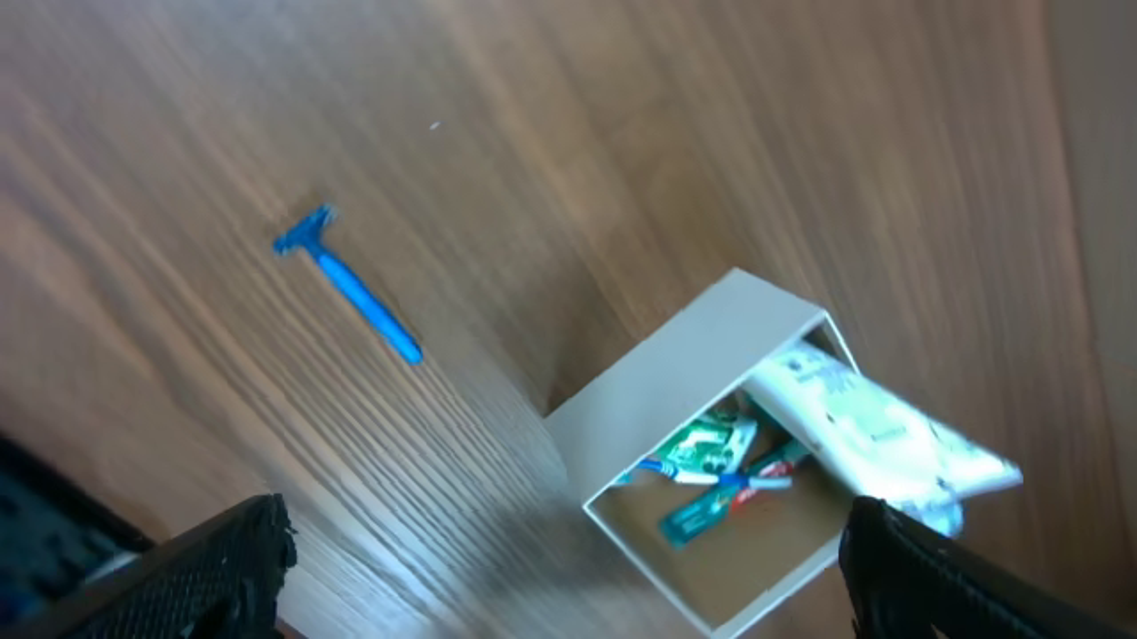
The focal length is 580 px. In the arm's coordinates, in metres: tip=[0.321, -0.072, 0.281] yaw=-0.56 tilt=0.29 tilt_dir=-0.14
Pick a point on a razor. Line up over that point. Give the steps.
Razor: at (347, 283)
Where the gripper would land: (446, 223)
Gap right in the image ≈ -0.062 m
Gap up in the image ≈ -0.032 m
Image right, in the arm's axes = (cos(yaw), sin(yaw)) = (cos(-0.56), sin(-0.56)) = (0.847, -0.531)
Image up, in the arm's axes = (-sin(yaw), cos(yaw)) = (0.531, 0.847)
Move = gap right × image right + gap up × image up = -0.062 × (0.847, -0.531) + (-0.032) × (0.531, 0.847) = (-0.070, 0.006) m
Goal = tip + move = (0.321, -0.072) + (-0.070, 0.006) = (0.251, -0.066) m
Length of the move = √((-0.070)² + 0.006²) = 0.070 m
Already lined up (within 0.02 m)? 0.070 ≥ 0.02, so no
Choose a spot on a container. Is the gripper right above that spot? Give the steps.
Container: at (684, 384)
Where the gripper would land: (446, 223)
Gap right in the image ≈ 0.137 m
Gap up in the image ≈ -0.095 m
Image right, in the arm's axes = (cos(yaw), sin(yaw)) = (cos(-0.56), sin(-0.56)) = (0.847, -0.531)
Image up, in the arm's axes = (-sin(yaw), cos(yaw)) = (0.531, 0.847)
Move = gap right × image right + gap up × image up = 0.137 × (0.847, -0.531) + (-0.095) × (0.531, 0.847) = (0.066, -0.153) m
Goal = tip + move = (0.321, -0.072) + (0.066, -0.153) = (0.387, -0.225) m
Length of the move = √(0.066² + (-0.153)²) = 0.167 m
Lined up (within 0.02 m)? 0.167 ≥ 0.02, so no
